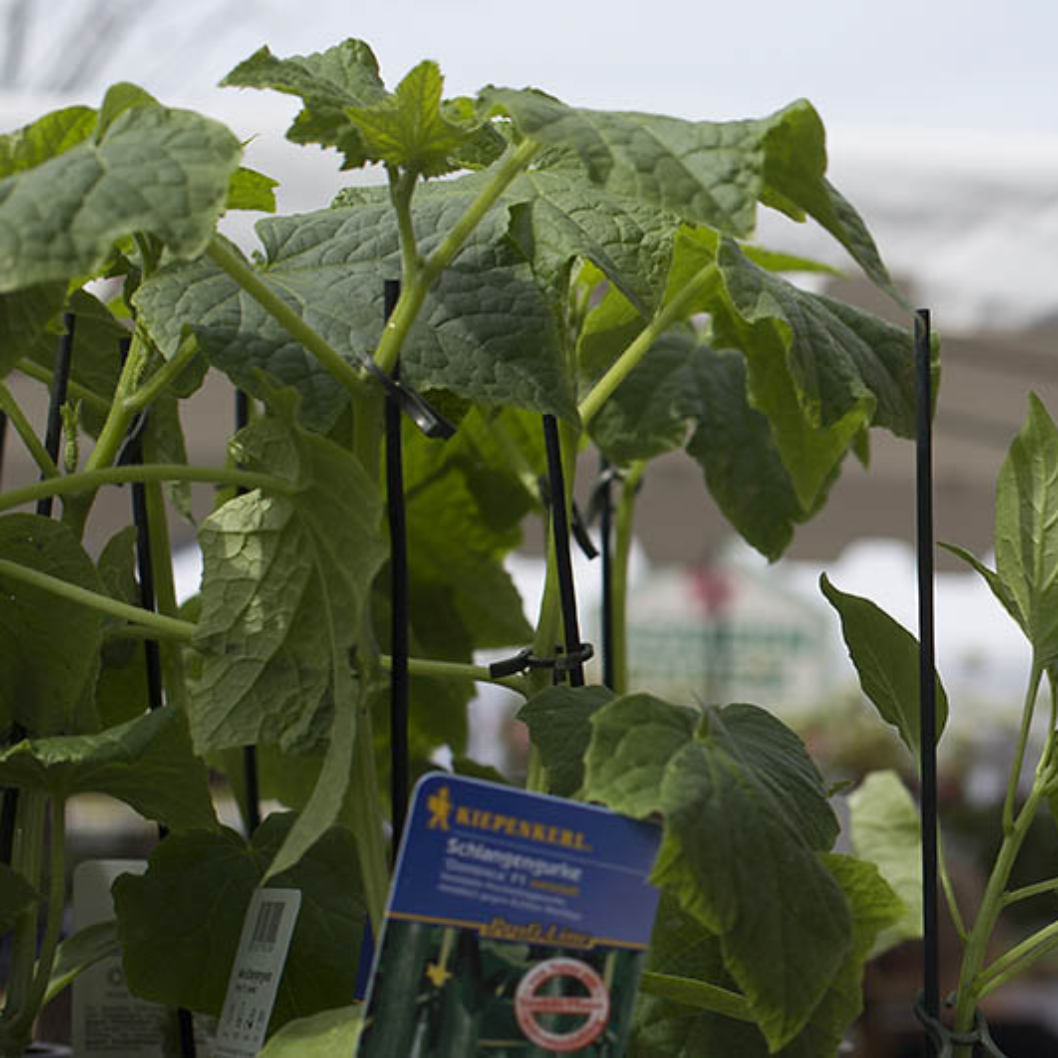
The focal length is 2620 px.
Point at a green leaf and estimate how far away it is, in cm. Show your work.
Location: (345, 305)
Endpoints: (134, 297), (556, 313)
Size in the image = √((556 - 134)² + (313 - 297)²) = 422 px
Actual size ≈ 18.4 cm
Depth = focal length × actual size / size in the image = 2620 × 18.4 / 422 = 114.2 cm
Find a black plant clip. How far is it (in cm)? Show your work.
Location: (540, 662)
Endpoints: (491, 668), (592, 654)
Size in the image = √((592 - 491)² + (668 - 654)²) = 102 px
Actual size ≈ 4.7 cm
Depth = focal length × actual size / size in the image = 2620 × 4.7 / 102 = 120.7 cm
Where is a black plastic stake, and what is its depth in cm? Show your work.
Location: (927, 650)
Endpoints: (921, 309), (933, 1015)
Size in the image = √((933 - 921)² + (1015 - 309)²) = 706 px
Actual size ≈ 32.2 cm
Depth = focal length × actual size / size in the image = 2620 × 32.2 / 706 = 119.5 cm
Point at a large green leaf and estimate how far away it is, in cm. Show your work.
Location: (700, 164)
Endpoints: (485, 104), (863, 224)
Size in the image = √((863 - 485)² + (224 - 104)²) = 397 px
Actual size ≈ 15.6 cm
Depth = focal length × actual size / size in the image = 2620 × 15.6 / 397 = 103.0 cm
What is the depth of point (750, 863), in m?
1.048
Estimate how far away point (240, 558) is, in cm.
112.8
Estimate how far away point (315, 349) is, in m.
1.110
